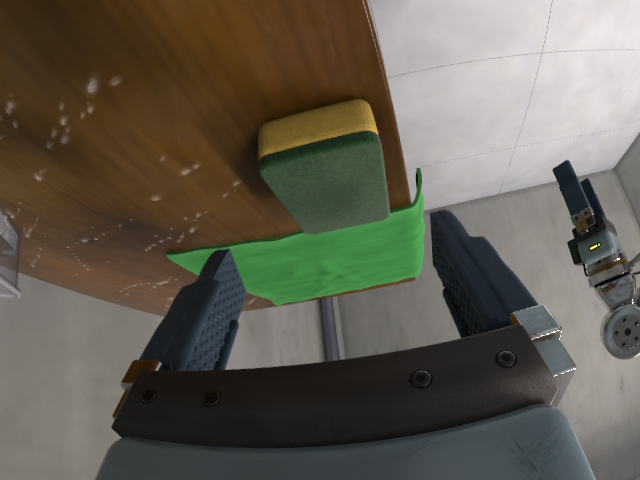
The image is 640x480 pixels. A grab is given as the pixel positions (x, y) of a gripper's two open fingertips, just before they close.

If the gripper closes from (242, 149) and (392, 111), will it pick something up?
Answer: Yes

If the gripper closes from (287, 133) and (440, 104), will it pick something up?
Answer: No

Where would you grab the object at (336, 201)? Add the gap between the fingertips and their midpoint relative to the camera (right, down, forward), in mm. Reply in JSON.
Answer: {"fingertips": [[255, 161], [392, 123]], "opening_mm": 84, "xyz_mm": [0, -57, 182]}

